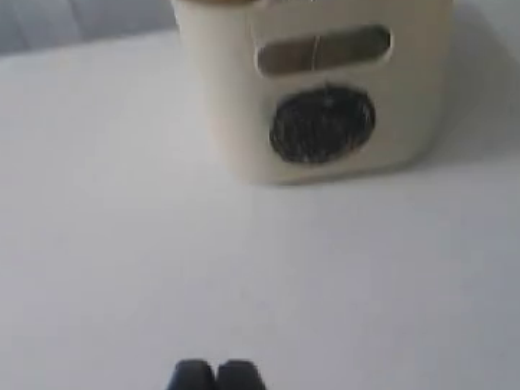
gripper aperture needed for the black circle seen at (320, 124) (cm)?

6.6cm.

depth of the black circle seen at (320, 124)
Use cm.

44.8cm.

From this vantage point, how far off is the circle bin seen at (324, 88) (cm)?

42.7cm.

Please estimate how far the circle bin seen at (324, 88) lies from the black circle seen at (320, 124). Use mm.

28mm.

